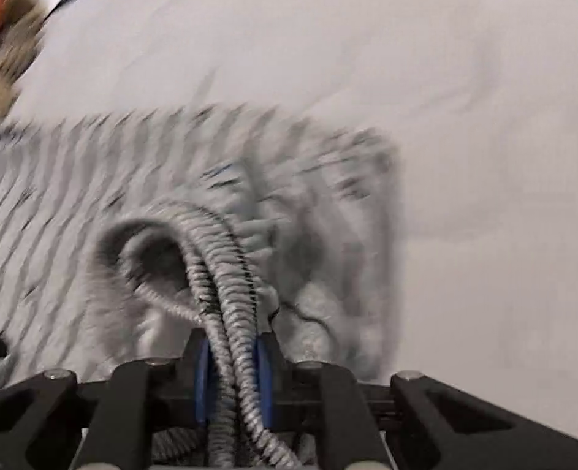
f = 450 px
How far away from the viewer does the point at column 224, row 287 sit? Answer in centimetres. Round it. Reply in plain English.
Along the camera's viewing axis, the point at column 224, row 287 is 13 centimetres out.

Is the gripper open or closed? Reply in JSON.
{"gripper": "closed"}

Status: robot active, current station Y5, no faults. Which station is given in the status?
The station given is Y5.

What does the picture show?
A dark gripper is at a bunched, striped grey fabric item lying on a pale surface.

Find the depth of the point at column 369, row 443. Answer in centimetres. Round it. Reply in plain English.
Measured from the camera, the point at column 369, row 443 is 7 centimetres away.

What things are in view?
A striped grey fabric item, a pale surface, a dark gripper with some blue on it, and a blurry brownish thing in the top left corner.

